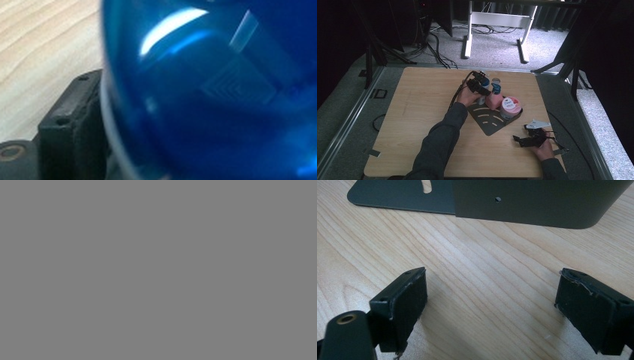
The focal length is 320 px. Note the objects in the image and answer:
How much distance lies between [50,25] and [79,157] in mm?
163

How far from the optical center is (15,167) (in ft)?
0.214

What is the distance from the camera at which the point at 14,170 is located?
0.064 metres

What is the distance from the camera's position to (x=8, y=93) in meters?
0.198

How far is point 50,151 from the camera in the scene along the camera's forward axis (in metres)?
0.072

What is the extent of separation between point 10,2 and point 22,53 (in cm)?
4.1

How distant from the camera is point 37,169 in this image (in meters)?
0.065

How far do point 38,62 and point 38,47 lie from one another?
0.011 metres

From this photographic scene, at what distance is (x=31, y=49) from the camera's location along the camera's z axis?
209 millimetres

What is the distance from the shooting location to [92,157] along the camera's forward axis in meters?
0.082

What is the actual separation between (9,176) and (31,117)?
13.9 centimetres

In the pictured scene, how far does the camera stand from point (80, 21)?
0.218 m

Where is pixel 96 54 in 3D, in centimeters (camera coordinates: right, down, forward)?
(-4.0, -2.3, 21.0)

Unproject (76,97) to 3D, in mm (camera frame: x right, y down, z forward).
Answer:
(-22, 2, 87)

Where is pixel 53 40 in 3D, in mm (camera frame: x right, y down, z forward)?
(-70, -33, 212)

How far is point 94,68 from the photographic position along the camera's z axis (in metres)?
0.207
